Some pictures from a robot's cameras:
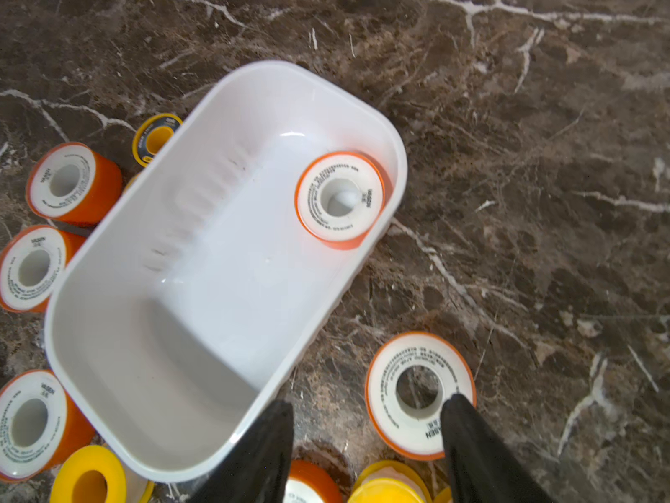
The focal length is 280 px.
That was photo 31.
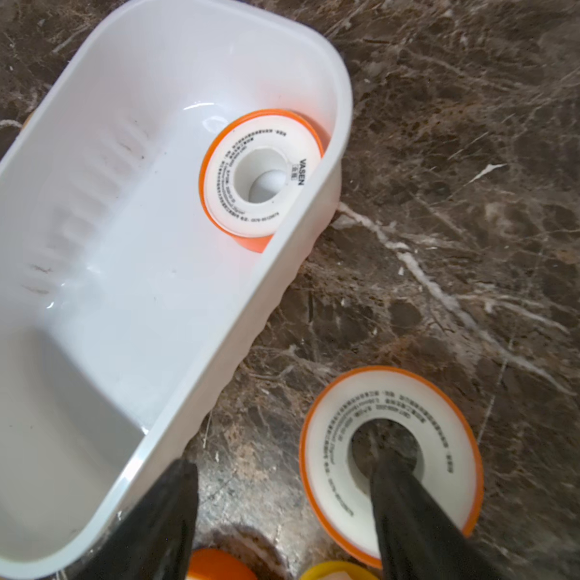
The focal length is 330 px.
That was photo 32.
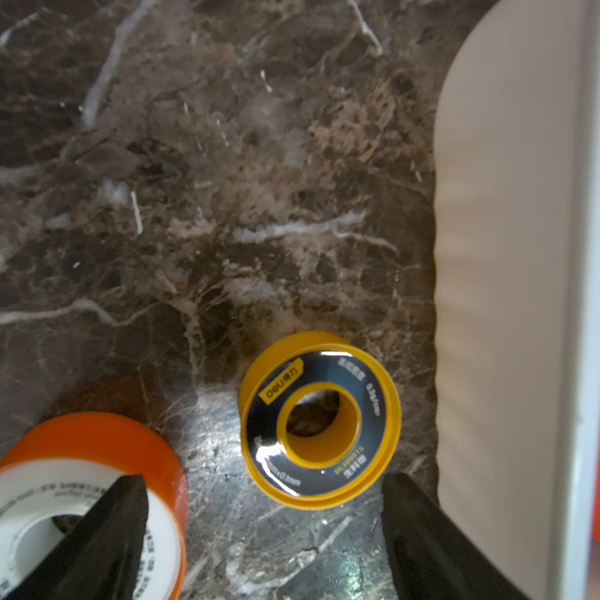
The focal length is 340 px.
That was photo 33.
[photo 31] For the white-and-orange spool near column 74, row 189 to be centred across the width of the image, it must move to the right.
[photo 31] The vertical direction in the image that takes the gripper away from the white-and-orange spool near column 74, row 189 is down.
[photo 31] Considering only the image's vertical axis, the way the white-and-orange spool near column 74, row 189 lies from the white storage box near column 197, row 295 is up.
